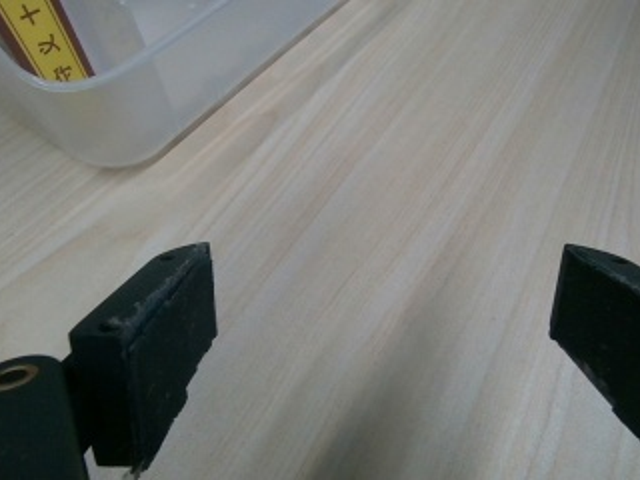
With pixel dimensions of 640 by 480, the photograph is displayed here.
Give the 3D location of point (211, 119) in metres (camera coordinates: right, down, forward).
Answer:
(-0.049, -0.055, 0.201)

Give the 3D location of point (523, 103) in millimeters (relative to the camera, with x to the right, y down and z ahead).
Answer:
(102, -69, 210)

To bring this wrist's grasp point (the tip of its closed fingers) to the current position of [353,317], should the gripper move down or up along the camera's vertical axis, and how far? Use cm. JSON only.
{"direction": "down", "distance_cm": 2.0}

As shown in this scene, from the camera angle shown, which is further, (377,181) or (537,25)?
(537,25)

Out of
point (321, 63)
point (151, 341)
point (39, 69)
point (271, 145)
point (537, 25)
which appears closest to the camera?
point (151, 341)

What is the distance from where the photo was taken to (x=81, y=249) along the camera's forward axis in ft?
0.546

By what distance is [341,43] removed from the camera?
23.2 cm

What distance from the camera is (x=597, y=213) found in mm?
177

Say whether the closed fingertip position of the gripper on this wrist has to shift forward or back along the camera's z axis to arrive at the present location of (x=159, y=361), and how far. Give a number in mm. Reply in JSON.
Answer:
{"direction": "back", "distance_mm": 43}

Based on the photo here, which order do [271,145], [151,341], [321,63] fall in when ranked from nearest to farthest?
[151,341], [271,145], [321,63]

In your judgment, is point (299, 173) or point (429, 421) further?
point (299, 173)

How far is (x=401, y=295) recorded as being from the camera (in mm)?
158

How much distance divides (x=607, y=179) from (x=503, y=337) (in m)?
0.096

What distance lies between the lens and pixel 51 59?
0.528 feet

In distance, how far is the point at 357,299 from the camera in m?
0.157

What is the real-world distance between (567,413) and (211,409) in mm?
115

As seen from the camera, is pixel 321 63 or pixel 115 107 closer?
pixel 115 107

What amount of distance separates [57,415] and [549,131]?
21.7cm

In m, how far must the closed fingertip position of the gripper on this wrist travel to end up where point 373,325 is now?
0.045

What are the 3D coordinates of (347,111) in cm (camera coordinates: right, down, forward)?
(1.3, -6.1, 20.5)

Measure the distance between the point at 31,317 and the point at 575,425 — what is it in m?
0.185

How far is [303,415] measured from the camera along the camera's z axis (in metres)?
0.137

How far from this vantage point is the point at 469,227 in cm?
17.3

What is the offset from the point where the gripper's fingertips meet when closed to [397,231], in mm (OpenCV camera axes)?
(14, -11, 59)

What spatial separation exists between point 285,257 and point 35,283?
3.48 inches

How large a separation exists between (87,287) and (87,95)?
0.216 ft

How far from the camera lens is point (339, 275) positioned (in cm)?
16.2
